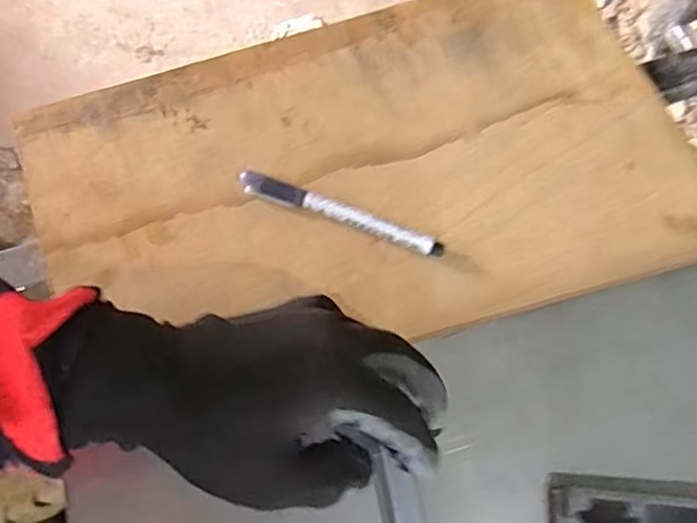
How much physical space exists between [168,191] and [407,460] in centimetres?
22.3

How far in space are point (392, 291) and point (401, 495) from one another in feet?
0.382

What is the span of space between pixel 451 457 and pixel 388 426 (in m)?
0.089

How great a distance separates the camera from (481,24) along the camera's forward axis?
0.457 metres

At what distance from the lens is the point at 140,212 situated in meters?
0.388

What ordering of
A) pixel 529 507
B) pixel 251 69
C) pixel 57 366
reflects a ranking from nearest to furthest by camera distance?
pixel 57 366, pixel 529 507, pixel 251 69

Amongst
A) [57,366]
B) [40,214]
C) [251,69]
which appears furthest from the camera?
[251,69]

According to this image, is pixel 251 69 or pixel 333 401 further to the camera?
pixel 251 69

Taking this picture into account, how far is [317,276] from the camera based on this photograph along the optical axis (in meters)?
0.380

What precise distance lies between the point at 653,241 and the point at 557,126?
0.324 feet

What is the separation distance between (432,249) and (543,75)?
16.4 cm

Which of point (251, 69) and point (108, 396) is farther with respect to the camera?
point (251, 69)

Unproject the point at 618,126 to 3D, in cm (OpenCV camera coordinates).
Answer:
(18.8, -9.5, 43.3)

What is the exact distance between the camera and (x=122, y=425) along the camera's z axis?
0.829 ft

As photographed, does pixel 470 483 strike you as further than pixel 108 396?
Yes

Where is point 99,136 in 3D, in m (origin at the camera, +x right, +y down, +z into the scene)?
(-0.167, -0.084, 0.406)

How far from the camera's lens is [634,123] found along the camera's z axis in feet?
1.428

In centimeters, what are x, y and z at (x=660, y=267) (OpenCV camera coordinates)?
(19.7, 0.3, 39.6)

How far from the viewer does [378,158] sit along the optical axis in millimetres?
410

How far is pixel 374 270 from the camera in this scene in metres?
0.384

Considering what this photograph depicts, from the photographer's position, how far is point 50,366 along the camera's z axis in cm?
24.1

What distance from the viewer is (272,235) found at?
0.385m

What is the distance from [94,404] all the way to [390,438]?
0.125 m
